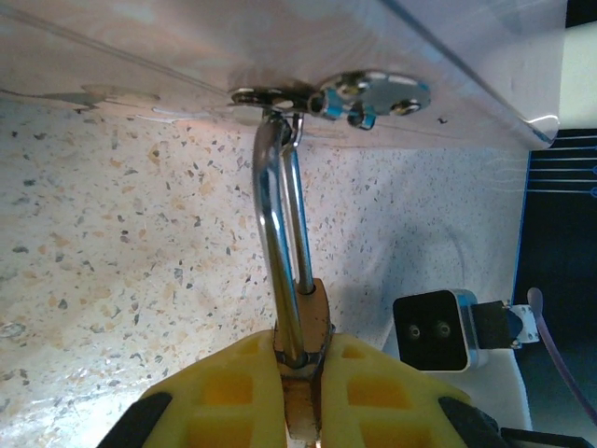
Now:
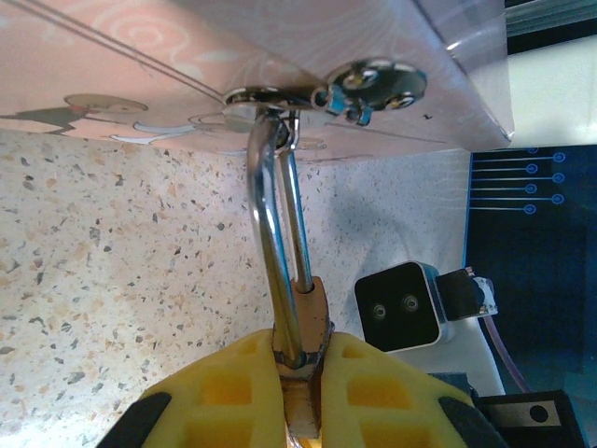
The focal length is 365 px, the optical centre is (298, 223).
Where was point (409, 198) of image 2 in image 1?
[464, 192]
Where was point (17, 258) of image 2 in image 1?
[118, 304]
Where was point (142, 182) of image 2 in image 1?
[216, 219]
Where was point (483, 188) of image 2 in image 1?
[544, 168]
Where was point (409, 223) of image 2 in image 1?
[464, 217]
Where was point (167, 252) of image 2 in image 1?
[239, 281]
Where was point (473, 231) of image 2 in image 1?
[530, 214]
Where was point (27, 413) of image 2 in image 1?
hidden
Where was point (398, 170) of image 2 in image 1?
[455, 164]
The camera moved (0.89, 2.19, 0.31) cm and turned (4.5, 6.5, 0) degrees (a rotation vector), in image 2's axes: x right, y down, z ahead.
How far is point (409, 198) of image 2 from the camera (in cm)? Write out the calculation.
Same point in image 1: (464, 192)
Lens distortion: small
With the camera's turn undone = (464, 192) rotated by (-4.5, -6.5, 0) degrees = (416, 221)
Disparity in y = 221 - 198 = 23 px
Pixels from centre = 221 - 223 = -2 px
Depth = (focal length × move down - pixels from centre × move ahead) / disparity = (365 × 2.19 - (-2) × 0.31) / 23 = (799.35 - (-0.62)) / 23 = 799.97 / 23 = 34.8 cm
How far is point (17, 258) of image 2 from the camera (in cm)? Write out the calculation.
Same point in image 1: (118, 304)
Lens distortion: small
With the camera's turn undone = (118, 304) rotated by (-4.5, -6.5, 0) degrees = (58, 341)
Disparity in y = 341 - 258 = 83 px
Pixels from centre = 341 - 223 = 118 px
Depth = (focal length × move down - pixels from centre × move ahead) / disparity = (365 × 2.19 - 118 × 0.31) / 83 = (799.35 - 36.58) / 83 = 762.77 / 83 = 9.2 cm
